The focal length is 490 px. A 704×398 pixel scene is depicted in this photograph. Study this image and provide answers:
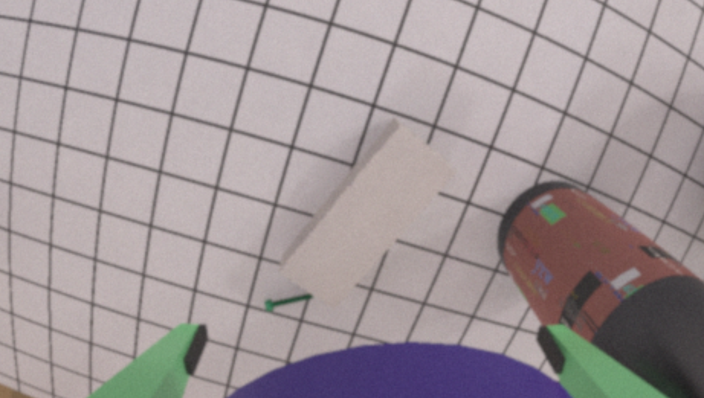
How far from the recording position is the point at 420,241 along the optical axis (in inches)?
10.89

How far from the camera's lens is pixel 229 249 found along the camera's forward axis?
0.275 metres

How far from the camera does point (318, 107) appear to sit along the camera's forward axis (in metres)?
0.251

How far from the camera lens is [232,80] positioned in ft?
0.803

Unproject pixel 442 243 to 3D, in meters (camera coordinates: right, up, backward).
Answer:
(0.052, -0.025, -0.277)

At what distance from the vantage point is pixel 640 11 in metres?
0.235

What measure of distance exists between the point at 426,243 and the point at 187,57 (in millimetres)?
168

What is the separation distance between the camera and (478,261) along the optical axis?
0.282m

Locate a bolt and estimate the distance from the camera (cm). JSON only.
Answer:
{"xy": [295, 299], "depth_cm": 28.1}

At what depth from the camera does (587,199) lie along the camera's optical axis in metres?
0.236

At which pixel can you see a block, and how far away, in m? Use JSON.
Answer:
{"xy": [365, 214], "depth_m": 0.245}

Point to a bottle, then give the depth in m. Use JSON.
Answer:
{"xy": [652, 336], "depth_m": 0.135}

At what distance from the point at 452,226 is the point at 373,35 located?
115 millimetres

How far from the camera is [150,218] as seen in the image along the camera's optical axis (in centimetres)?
26.7

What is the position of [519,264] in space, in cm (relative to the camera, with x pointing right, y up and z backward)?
(8.6, -3.2, -23.8)
